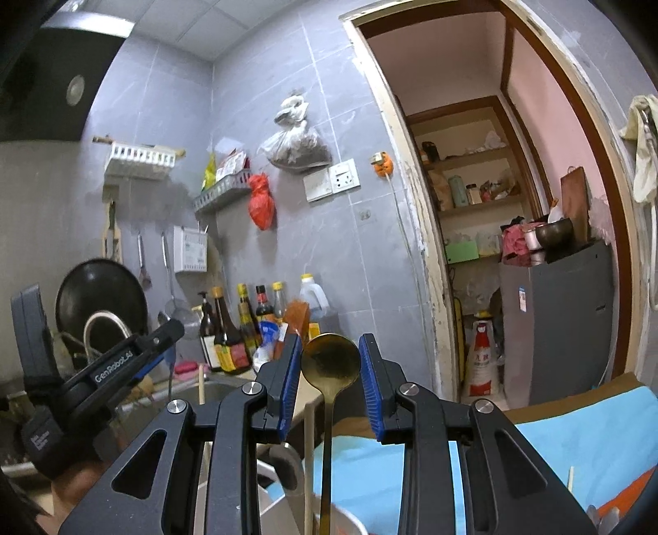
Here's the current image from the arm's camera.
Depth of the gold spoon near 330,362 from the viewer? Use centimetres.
11.4 cm
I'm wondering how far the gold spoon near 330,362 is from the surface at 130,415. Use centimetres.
57.0 cm
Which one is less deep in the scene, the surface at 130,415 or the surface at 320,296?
the surface at 130,415
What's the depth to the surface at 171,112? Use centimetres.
77.6 cm
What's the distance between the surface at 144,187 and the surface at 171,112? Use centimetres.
40.8 cm
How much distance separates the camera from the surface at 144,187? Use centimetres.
69.1 cm
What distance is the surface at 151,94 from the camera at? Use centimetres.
67.0 cm
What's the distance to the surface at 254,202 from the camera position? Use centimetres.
76.2 cm
